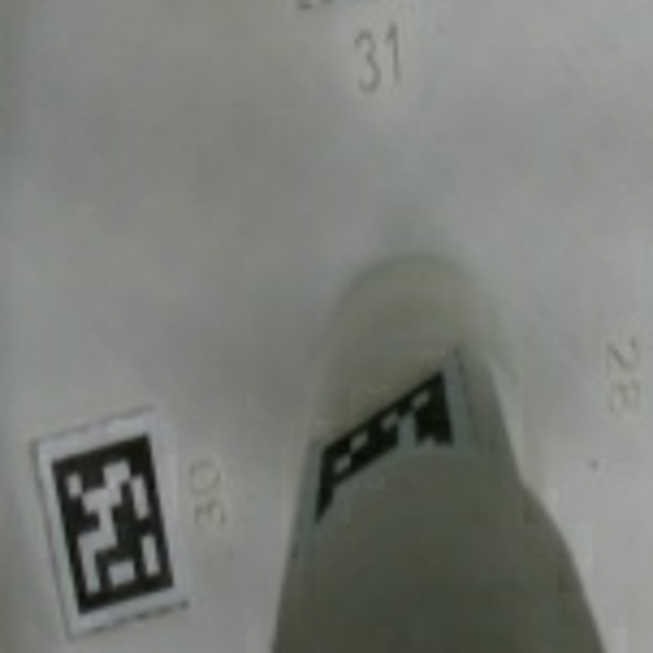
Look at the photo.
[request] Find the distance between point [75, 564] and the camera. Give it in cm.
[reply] 14.6 cm
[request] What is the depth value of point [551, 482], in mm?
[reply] 138 mm
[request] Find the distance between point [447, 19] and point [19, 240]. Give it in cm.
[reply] 8.3 cm
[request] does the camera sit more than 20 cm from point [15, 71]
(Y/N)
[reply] N
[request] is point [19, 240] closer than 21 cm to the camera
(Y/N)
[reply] Y
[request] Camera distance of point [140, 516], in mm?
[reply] 143 mm
